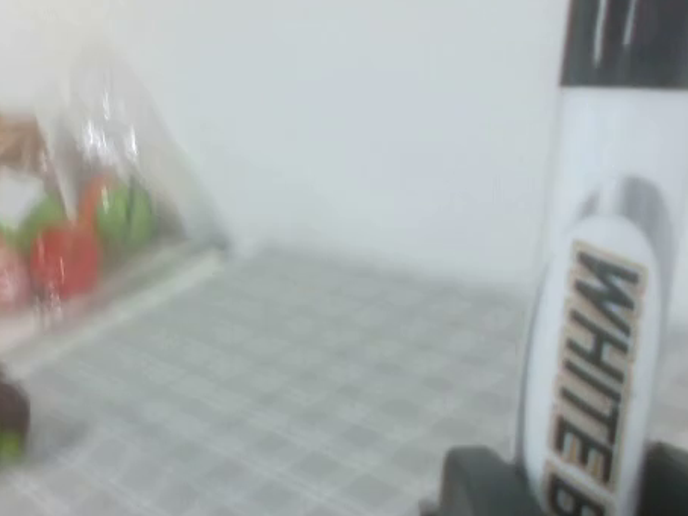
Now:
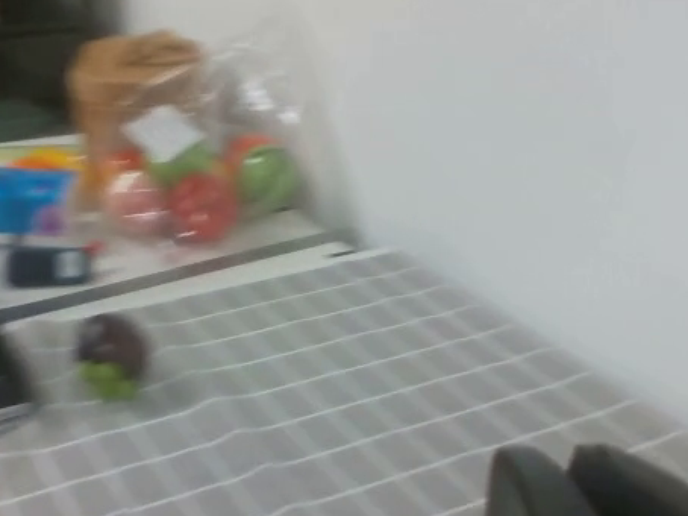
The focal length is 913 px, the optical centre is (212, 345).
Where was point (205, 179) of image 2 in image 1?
[60, 232]
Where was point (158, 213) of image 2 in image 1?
[20, 280]
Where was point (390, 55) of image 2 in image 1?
[198, 50]
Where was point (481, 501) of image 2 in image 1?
[408, 438]
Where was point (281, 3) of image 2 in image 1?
[86, 43]
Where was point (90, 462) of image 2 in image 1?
out of view
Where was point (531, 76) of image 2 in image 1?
[329, 14]
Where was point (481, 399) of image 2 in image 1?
[386, 346]
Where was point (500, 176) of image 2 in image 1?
[337, 126]
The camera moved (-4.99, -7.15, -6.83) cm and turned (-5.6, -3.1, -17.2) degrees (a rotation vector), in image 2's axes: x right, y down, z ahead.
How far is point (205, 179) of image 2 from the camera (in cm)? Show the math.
In image 1: (60, 232)
Lens distortion: small
Without the rotation = (60, 232) rotated by (5.6, 3.1, 17.2) degrees = (161, 109)
Shift in y = 109 - 179 = -70 px
Pixels from centre = 109 - 345 = -236 px
Depth = (focal length * move down - pixels from centre * move ahead) / shift = (913 * (-7.15) - (-236) * (-6.83)) / (-70) = (-6527.95 - 1611.88) / (-70) = -8139.83 / (-70) = 116.3 cm
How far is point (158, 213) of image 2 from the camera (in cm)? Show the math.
In image 1: (20, 280)
Lens distortion: small
Without the rotation = (20, 280) rotated by (5.6, 3.1, 17.2) degrees = (109, 145)
Shift in y = 145 - 213 = -68 px
Pixels from centre = 145 - 345 = -200 px
Depth = (focal length * move down - pixels from centre * move ahead) / shift = (913 * (-7.15) - (-200) * (-6.83)) / (-68) = (-6527.95 - 1366) / (-68) = -7893.95 / (-68) = 116.1 cm
